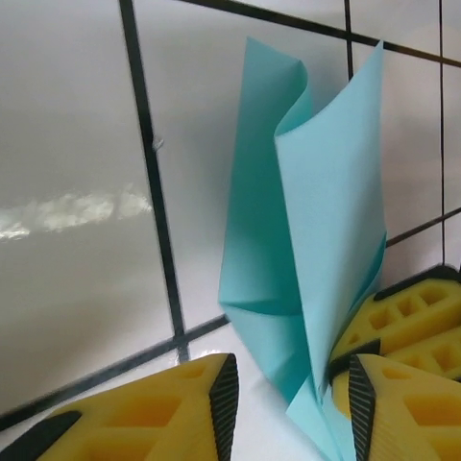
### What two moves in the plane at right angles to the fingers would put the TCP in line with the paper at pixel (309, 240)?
0.6 centimeters right, 0.7 centimeters up

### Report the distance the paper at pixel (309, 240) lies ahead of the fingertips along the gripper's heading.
roughly 5.6 centimeters

